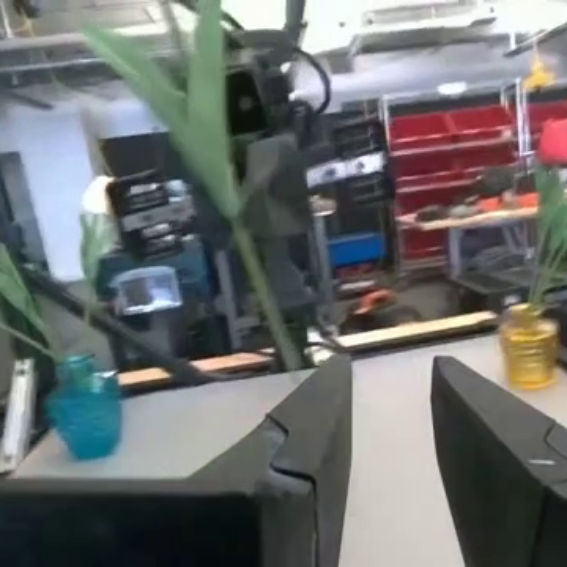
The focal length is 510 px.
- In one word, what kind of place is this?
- Workshop
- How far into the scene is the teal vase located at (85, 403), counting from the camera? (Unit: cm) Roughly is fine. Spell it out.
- Sixty centimetres.
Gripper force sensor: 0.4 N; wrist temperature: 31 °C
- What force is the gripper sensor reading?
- 0.4 N
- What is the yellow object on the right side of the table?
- A vase holding a flower
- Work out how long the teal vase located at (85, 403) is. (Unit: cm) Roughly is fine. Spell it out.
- Thirteen centimetres.
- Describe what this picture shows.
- A gripper's dark jaws reach over a white tabletop with artificial plants in colored vases, with a cluttered workshop behind.
